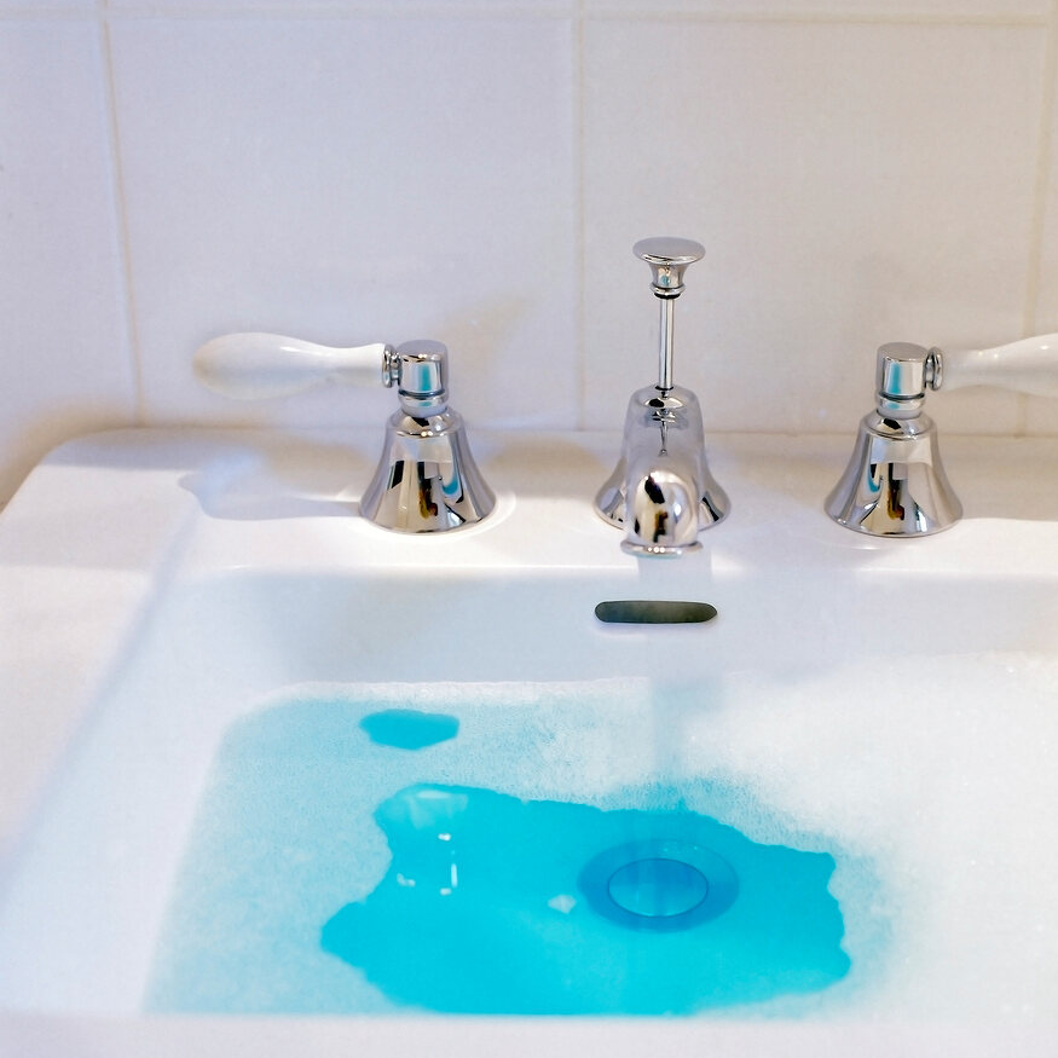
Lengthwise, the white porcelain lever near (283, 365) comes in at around 0.08 metres.
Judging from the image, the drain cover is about 0.06 metres long.
